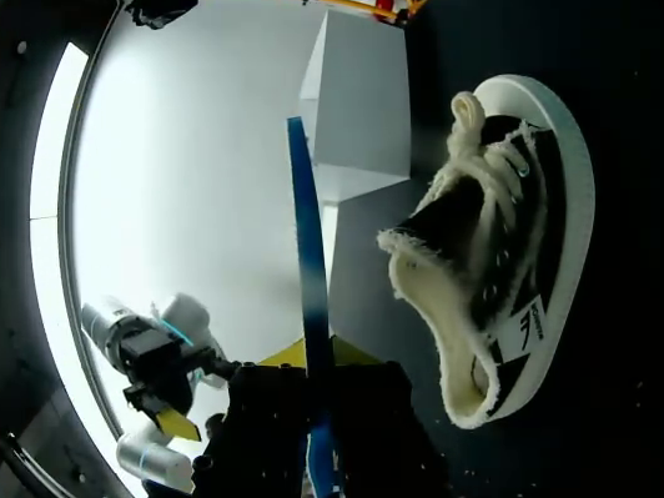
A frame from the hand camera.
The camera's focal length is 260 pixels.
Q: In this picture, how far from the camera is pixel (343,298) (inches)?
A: 25.2in
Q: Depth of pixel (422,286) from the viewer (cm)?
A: 17.0cm
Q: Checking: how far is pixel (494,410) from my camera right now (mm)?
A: 127mm
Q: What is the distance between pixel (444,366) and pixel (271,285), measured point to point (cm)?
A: 127.9cm
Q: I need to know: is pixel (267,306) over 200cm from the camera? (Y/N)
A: N
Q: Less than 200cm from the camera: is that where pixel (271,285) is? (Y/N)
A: Y
